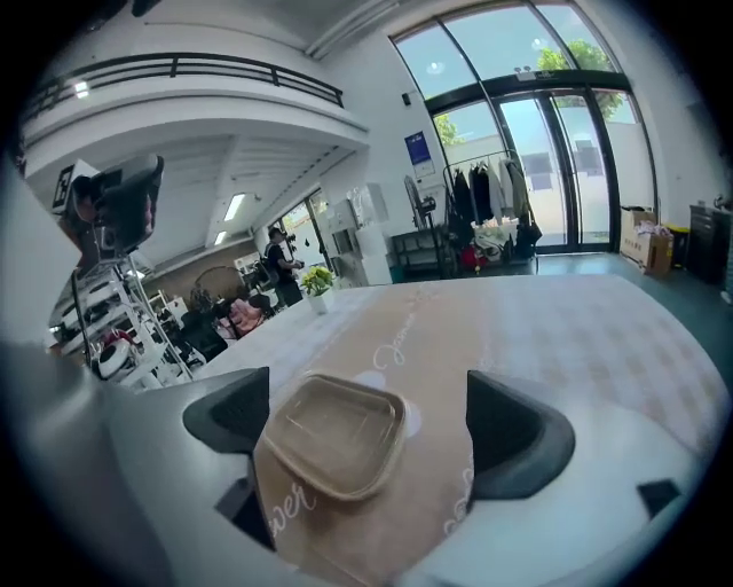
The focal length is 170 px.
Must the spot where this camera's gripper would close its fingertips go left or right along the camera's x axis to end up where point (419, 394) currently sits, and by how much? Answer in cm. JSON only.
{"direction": "right", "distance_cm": 8.1}

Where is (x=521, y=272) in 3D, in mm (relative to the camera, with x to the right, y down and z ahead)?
(2069, -246, 1830)

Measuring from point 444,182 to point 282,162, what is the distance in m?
2.828

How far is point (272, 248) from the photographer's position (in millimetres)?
2318

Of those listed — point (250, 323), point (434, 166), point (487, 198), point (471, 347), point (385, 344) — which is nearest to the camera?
point (471, 347)

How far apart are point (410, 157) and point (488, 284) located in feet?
9.217

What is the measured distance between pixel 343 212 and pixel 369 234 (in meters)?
0.695

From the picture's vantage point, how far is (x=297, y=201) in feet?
14.054

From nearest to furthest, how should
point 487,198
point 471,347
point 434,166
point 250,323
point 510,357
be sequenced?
point 510,357 < point 471,347 < point 487,198 < point 434,166 < point 250,323

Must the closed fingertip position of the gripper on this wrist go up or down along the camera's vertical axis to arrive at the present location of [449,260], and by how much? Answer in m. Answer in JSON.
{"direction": "up", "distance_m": 0.478}

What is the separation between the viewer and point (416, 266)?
9.360 ft

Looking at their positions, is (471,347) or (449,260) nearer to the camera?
(471,347)

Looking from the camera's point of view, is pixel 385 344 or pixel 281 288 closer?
pixel 385 344

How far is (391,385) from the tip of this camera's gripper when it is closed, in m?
0.169

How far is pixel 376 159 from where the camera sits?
2.572m

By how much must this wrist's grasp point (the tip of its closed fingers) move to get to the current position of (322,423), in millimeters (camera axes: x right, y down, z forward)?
(-49, 121, 84)

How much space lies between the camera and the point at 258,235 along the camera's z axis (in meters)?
5.346

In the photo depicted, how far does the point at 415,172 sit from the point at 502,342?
9.587 feet

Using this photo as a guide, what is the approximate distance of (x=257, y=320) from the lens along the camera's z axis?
9.402 ft

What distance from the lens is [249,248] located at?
5.384 meters

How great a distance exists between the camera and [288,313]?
0.707 metres

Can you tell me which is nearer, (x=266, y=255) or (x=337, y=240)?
(x=266, y=255)

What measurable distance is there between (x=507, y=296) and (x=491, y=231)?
2.422m

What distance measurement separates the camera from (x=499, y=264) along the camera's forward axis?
2087 mm

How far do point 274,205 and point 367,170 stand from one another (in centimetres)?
329.6

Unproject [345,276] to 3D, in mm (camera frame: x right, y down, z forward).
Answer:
(-419, -289, 3541)

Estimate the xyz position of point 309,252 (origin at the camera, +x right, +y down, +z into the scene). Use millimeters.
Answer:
(-1720, -1174, 5131)
